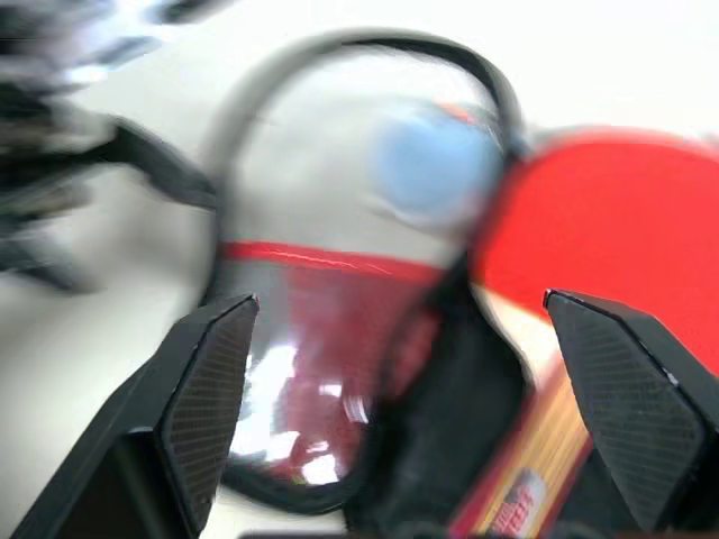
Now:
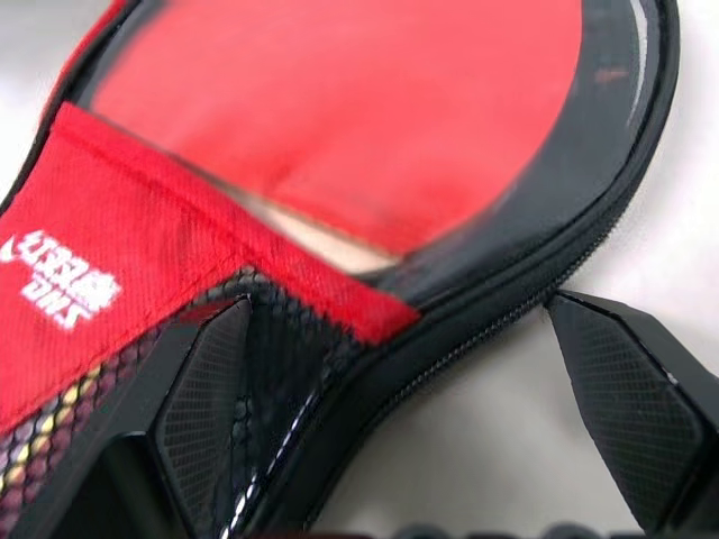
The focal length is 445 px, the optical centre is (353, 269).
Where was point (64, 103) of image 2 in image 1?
[476, 286]
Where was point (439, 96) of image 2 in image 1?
out of view
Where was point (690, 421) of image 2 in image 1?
on the gripper
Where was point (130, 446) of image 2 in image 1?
on the gripper
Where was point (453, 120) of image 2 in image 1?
out of view
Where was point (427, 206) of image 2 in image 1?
out of view
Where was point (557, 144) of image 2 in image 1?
out of view
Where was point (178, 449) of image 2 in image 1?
on the gripper
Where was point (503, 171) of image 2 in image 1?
out of view
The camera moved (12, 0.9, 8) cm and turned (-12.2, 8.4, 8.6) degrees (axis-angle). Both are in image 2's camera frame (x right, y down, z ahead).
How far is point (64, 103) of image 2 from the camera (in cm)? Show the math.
Match in image 1: (476, 286)
Lens distortion: small
With the camera's turn undone = (476, 286) rotated by (12.2, -8.4, -8.6) degrees = (404, 178)
Parallax in x = 404 - 64 = 340 px
Pixels from centre = 404 - 353 = 51 px
Depth = (focal length × move right - pixels from centre × move ahead) / parallax = (445 × 12 - 51 × 8) / 340 = (5340 - 408) / 340 = 4932 / 340 = 14.5 cm
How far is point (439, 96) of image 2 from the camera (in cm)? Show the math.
Match in image 1: out of view, so can't triangulate
Estimated depth ≈ 11.3 cm
